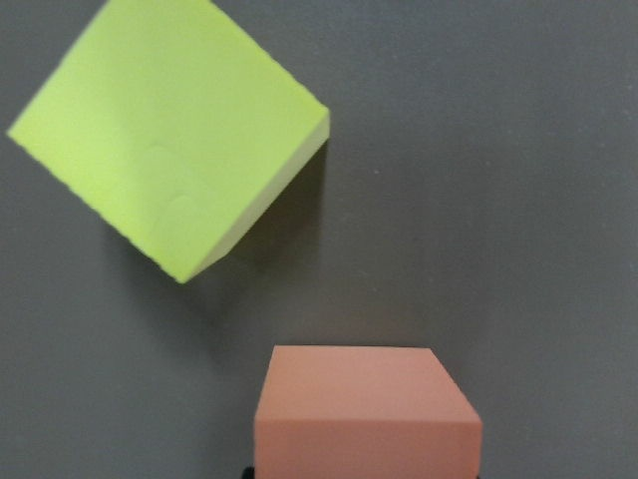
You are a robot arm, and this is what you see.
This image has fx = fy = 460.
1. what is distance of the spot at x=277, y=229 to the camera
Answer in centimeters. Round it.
roughly 18 centimeters
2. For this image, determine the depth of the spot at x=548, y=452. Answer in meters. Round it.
roughly 0.19 meters
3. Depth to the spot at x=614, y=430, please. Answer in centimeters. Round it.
roughly 19 centimeters
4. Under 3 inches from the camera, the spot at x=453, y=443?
nope
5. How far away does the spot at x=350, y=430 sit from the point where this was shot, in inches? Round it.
roughly 5 inches
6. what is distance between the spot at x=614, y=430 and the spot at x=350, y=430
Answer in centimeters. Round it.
roughly 14 centimeters
